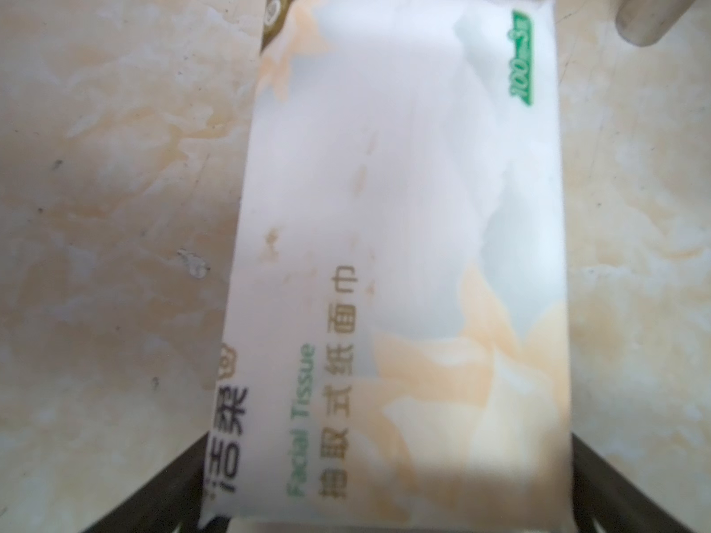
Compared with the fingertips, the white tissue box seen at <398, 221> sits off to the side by 0.3cm right.
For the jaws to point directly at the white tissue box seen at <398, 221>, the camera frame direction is up.
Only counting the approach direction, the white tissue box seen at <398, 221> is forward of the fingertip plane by 1.0cm.
